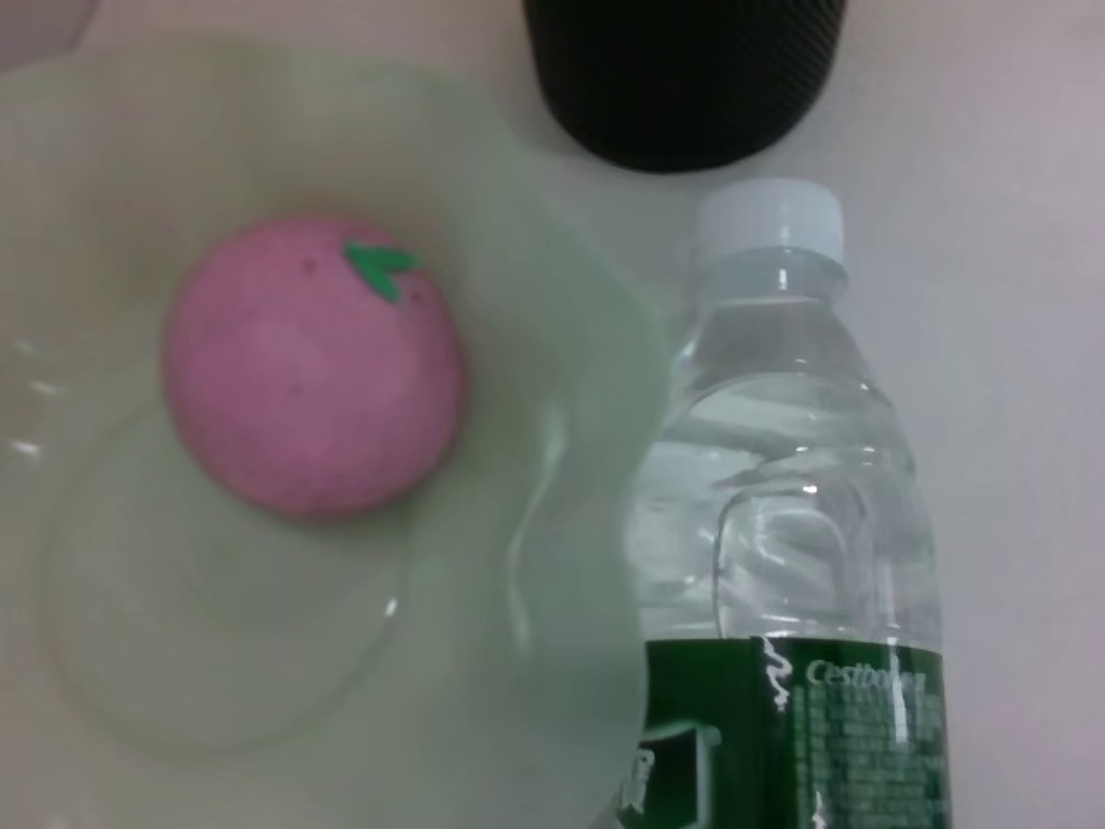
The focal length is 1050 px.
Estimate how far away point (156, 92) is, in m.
0.241
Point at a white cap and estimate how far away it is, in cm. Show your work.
Pixel: (757, 215)
Endpoints: (699, 223), (842, 221)
Apparent size = √((842 - 699)² + (223 - 221)²) = 143 px
Actual size ≈ 3.0 cm
Depth = focal length × actual size / apparent size = 1050 × 3.0 / 143 = 22.0 cm
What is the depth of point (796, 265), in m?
0.219
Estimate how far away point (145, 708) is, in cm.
24.7
